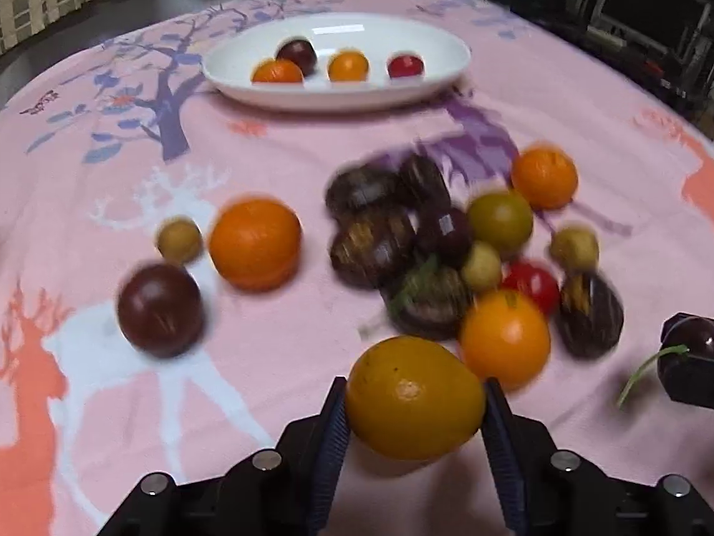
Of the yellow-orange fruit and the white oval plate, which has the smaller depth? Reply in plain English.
The yellow-orange fruit, I think.
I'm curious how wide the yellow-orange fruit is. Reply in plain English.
Around 3.9 centimeters across.
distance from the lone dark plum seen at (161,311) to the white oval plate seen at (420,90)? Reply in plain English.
Best guess: 23.3 centimeters.
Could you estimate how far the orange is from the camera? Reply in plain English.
Approximately 15.4 centimeters.
